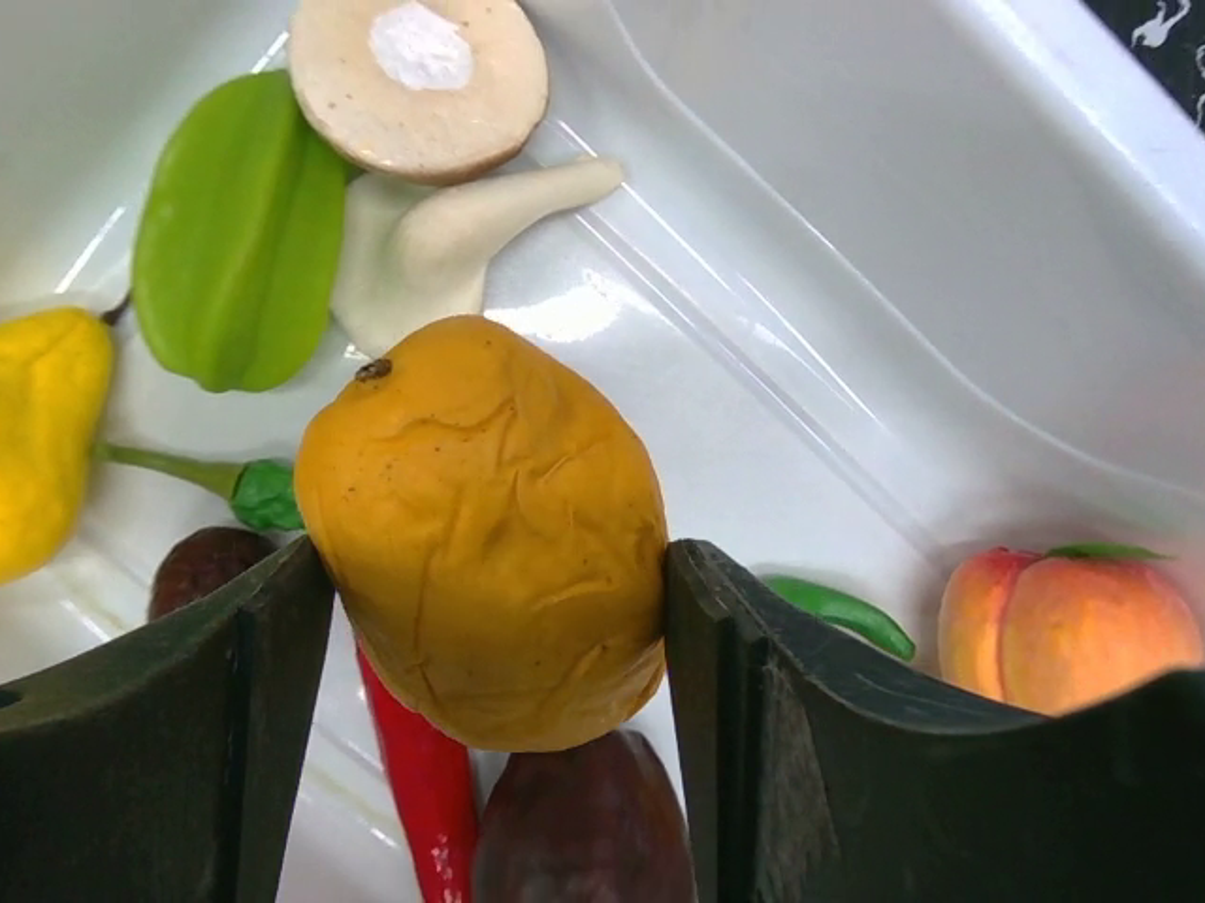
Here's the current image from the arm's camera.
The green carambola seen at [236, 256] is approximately 0.056 m in width.
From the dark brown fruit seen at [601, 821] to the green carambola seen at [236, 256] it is 0.197 m.
